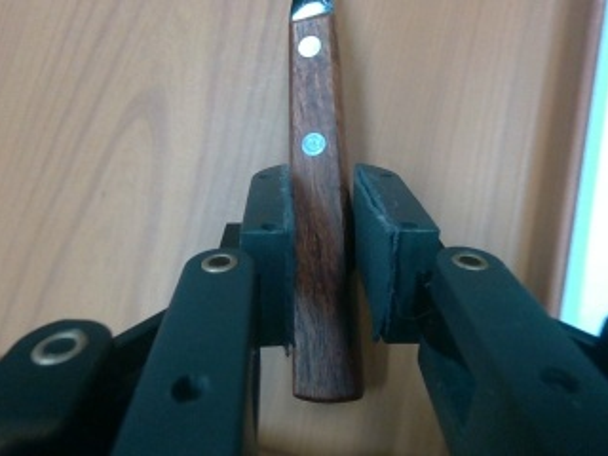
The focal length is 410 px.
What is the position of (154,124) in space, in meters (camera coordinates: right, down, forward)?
(-0.048, -0.034, 0.133)

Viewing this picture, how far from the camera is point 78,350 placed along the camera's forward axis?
0.191 ft

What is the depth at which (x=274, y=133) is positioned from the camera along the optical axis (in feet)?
0.404

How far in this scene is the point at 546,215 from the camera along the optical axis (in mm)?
100

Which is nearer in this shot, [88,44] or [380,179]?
[380,179]

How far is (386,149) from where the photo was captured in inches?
4.51

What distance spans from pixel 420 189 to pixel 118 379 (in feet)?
0.273

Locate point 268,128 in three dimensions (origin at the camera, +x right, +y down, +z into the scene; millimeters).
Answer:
(-11, -30, 124)

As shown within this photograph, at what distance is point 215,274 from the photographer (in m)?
0.072

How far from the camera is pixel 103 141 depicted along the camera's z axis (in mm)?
136

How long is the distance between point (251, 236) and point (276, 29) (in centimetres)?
8.4

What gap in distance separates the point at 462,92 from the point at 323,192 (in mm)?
50

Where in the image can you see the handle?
[316, 114]

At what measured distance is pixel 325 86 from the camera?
0.339 feet

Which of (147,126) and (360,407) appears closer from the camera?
(360,407)

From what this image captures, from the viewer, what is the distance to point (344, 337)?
0.092 meters

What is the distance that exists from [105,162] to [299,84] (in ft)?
0.237
